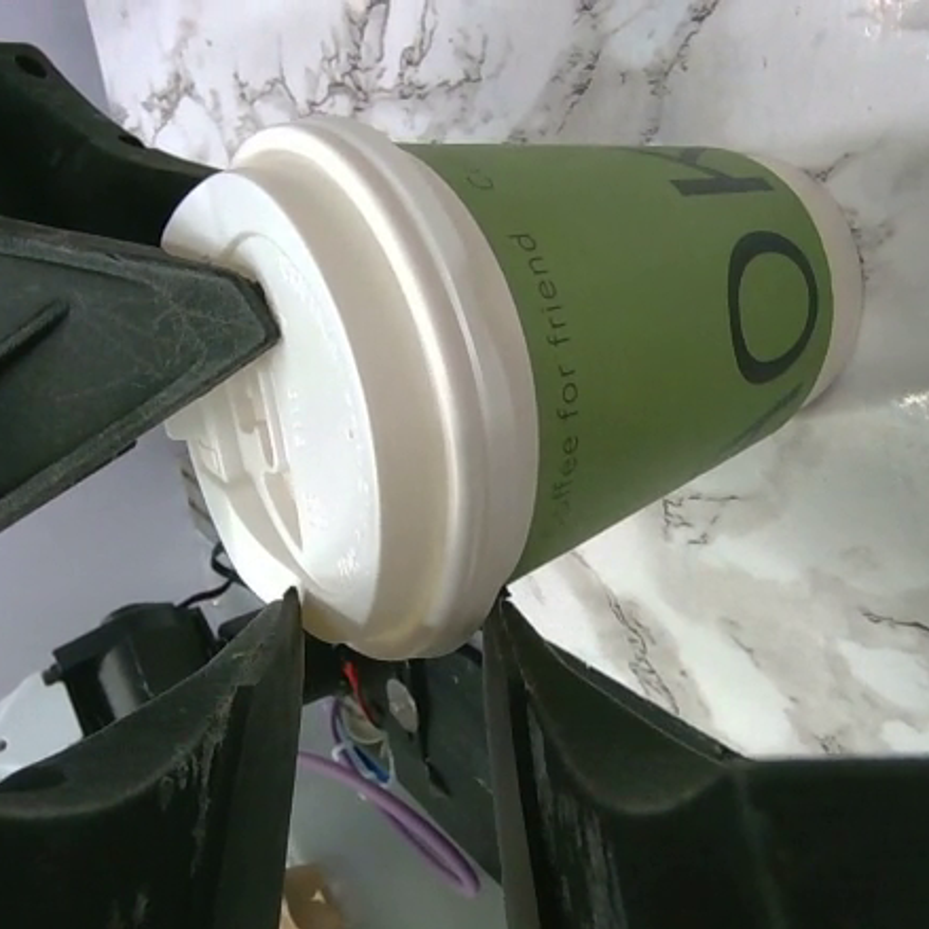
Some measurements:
The arm must reach the cup at (536, 337), starting from the white lid at (367, 460); which direction across the image is that, left or right? Return JSON.
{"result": "right"}
An arrow in the image starts at the cup at (536, 337) and ends at the white lid at (367, 460). Ignoring vertical movement, which way does it point, right or left? Return JSON.
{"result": "left"}
